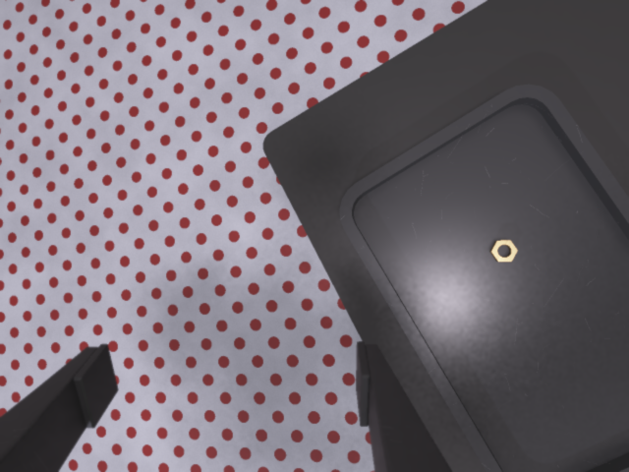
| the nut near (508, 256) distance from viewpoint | 0.259 m |
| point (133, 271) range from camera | 0.320 m |
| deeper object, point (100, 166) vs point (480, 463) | Point (100, 166) |
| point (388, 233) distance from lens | 0.280 m |
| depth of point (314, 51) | 0.299 m |
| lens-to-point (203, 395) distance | 0.305 m |
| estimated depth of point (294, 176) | 0.297 m |
